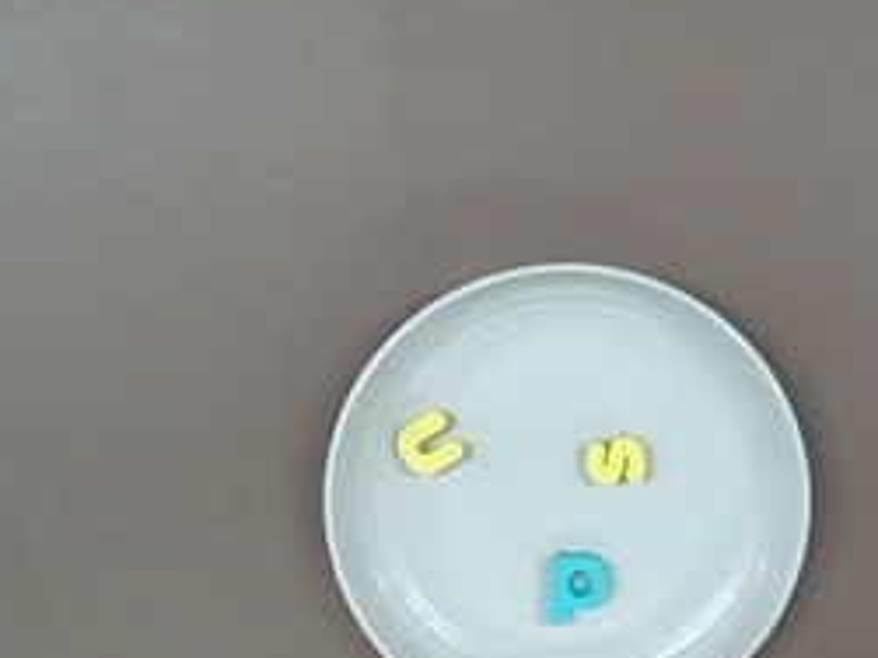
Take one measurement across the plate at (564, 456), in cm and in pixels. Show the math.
Actual span ≈ 19.7 cm
Edge pixels: (327, 500), (809, 500)
Span in pixels = 809 - 327 = 482 px
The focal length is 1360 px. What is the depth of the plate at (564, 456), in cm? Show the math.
Depth = focal length × actual span / span in pixels = 1360 × 19.7 / 482 = 55.6 cm
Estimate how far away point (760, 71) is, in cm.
55.0
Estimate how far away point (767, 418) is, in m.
0.556
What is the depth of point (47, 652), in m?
0.584
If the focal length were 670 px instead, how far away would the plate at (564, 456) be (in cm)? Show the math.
Depth = focal length × actual span / span in pixels = 670 × 19.7 / 482 = 27.4 cm
